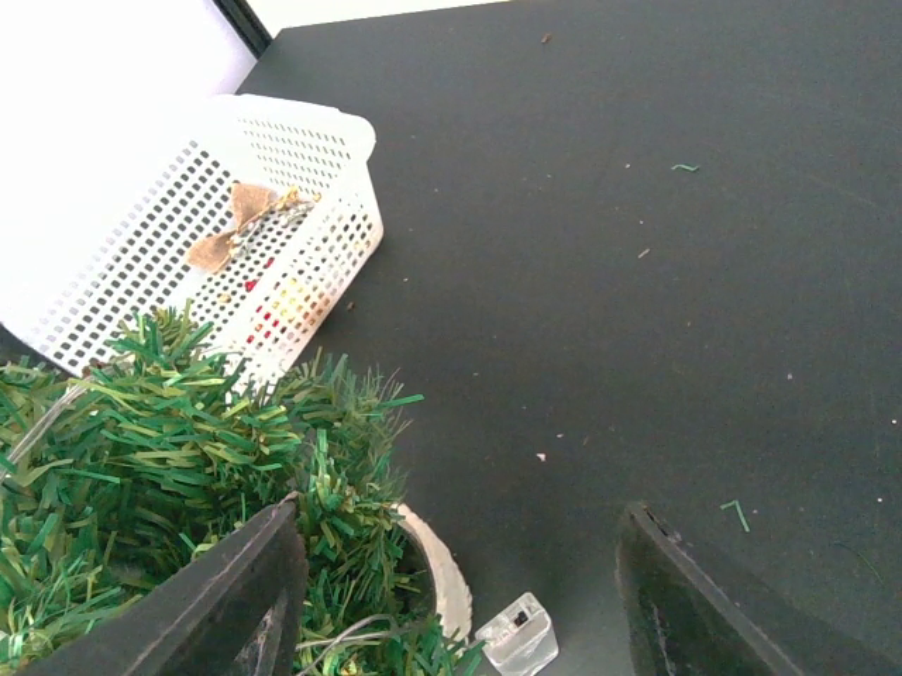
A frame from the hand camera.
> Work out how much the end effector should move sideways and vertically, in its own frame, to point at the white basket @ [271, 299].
left by 135 mm, down by 77 mm
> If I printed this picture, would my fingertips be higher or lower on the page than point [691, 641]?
higher
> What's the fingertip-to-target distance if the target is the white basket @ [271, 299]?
338 mm
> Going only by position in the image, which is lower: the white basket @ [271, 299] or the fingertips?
the fingertips
